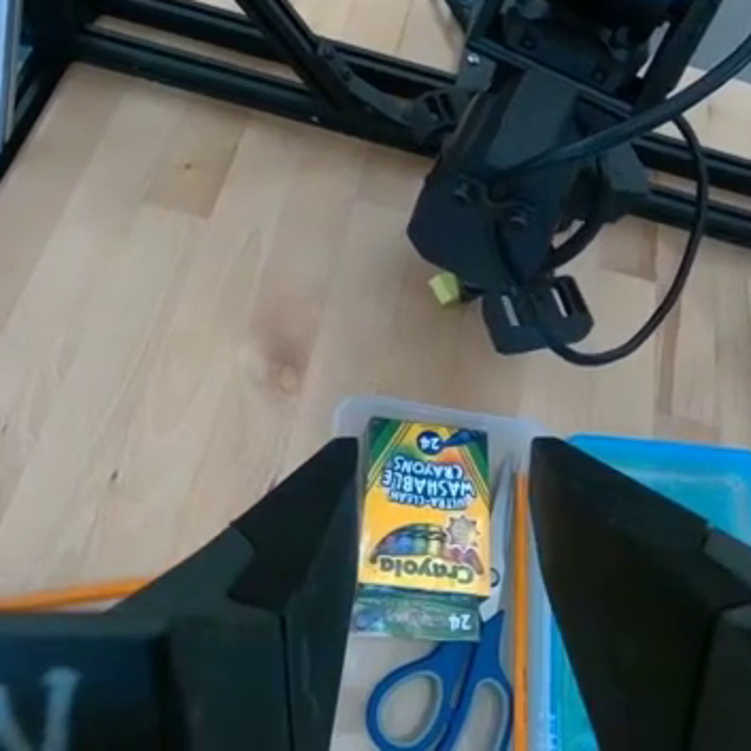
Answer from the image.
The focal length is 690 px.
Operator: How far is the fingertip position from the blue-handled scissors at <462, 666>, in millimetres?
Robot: Approx. 306 mm
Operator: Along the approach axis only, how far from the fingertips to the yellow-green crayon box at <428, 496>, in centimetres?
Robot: Approx. 23.7 cm
